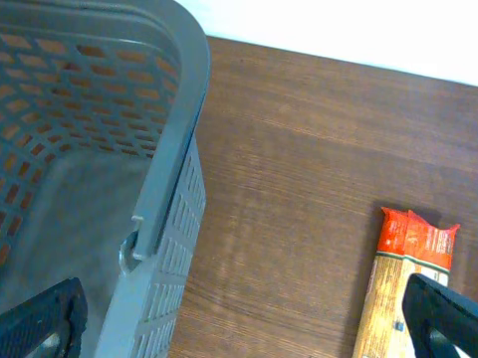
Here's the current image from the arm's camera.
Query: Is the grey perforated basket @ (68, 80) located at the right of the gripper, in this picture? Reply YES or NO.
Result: NO
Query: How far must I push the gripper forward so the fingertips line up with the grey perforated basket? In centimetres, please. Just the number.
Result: 25.0
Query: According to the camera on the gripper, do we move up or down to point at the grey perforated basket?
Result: up
